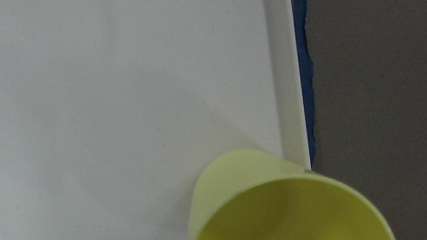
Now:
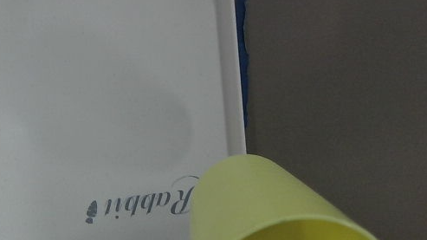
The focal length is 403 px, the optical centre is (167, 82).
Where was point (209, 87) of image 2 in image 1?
[260, 108]
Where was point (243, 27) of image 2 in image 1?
[303, 28]
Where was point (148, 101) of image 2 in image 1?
[182, 130]
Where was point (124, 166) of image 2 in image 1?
[154, 214]
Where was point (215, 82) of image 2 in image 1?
[268, 102]
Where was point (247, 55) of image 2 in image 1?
[309, 65]
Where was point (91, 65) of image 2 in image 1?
[107, 85]
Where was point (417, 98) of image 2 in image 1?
out of view
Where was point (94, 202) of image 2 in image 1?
out of view
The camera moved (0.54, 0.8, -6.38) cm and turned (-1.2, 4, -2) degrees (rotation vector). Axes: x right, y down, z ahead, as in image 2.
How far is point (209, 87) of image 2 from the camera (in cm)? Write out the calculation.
In image 1: (260, 108)
Lens distortion: small
With the camera's turn undone = (260, 108) rotated by (1.2, -4, 2) degrees = (230, 102)
Parallax in x = 230 - 209 = 21 px
Pixels from centre = 230 - 167 = 63 px
Depth = (focal length * move right - pixels from centre * move ahead) / parallax = (403 * 0.54 - 63 * (-6.38)) / 21 = (217.62 - (-401.94)) / 21 = 619.56 / 21 = 29.5 cm
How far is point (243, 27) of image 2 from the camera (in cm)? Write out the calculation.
In image 1: (303, 28)
Lens distortion: small
With the camera's turn undone = (303, 28) rotated by (1.2, -4, 2) degrees = (275, 25)
Parallax in x = 275 - 243 = 32 px
Pixels from centre = 275 - 167 = 108 px
Depth = (focal length * move right - pixels from centre * move ahead) / parallax = (403 * 0.54 - 108 * (-6.38)) / 32 = (217.62 - (-689.04)) / 32 = 906.66 / 32 = 28.3 cm
